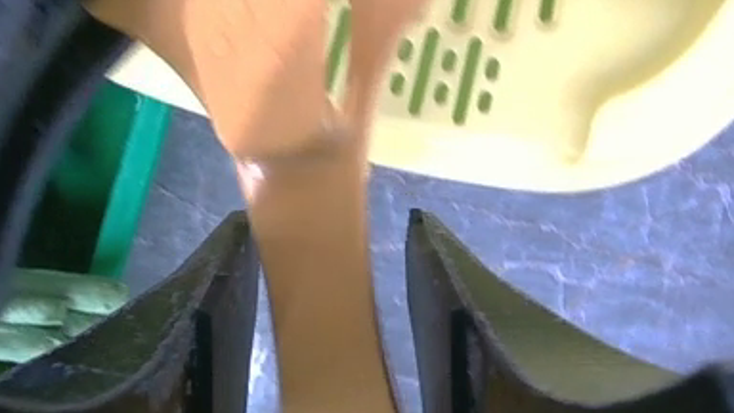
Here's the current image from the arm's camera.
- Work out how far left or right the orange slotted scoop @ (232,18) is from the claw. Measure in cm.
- Something like 1.4 cm to the left.
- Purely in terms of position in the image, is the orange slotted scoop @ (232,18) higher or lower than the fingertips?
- The orange slotted scoop @ (232,18) is higher in the image.
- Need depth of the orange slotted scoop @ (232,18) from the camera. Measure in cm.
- Approximately 11.0 cm.
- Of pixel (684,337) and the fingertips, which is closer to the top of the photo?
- The fingertips are nearer the top of the photo than pixel (684,337).
